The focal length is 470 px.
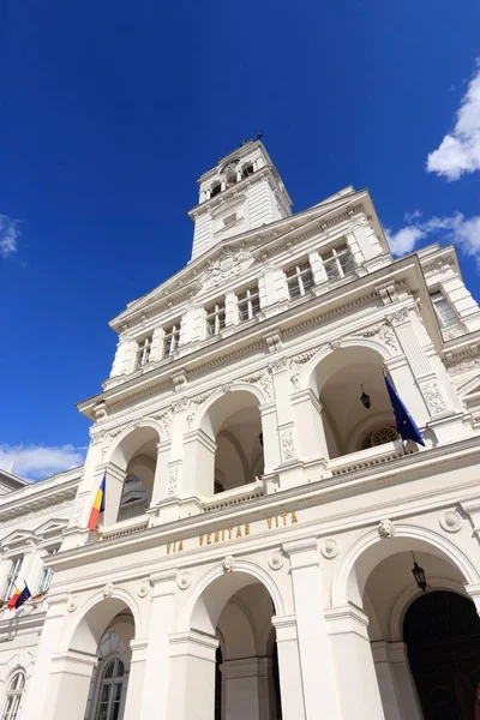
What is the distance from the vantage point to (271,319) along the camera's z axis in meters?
16.2

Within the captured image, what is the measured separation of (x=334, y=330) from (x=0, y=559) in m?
21.8

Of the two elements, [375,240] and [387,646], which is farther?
[375,240]

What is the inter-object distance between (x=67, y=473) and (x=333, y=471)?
18.8 meters

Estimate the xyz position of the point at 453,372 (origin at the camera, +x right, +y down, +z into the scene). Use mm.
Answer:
(7791, 461, 17203)

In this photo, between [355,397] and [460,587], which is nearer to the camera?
[460,587]

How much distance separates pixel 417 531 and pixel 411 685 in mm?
5232

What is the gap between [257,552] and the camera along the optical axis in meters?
12.0

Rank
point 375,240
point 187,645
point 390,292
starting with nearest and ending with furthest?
point 187,645, point 390,292, point 375,240

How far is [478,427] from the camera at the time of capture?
37.9ft

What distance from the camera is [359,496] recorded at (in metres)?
11.3

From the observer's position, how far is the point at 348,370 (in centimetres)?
1619

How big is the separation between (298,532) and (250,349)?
703 cm

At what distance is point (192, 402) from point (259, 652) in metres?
8.29

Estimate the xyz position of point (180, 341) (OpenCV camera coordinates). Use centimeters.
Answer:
(-259, -81, 2047)

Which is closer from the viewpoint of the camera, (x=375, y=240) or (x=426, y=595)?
(x=426, y=595)

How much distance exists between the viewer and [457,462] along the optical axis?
10477mm

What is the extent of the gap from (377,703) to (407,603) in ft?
14.8

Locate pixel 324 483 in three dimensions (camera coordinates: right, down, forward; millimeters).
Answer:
(2105, 3061, 11703)

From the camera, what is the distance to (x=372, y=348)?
13898mm

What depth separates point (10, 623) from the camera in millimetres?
20797

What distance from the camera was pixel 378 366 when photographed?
51.7 ft

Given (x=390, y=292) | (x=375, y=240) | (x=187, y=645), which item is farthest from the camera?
(x=375, y=240)
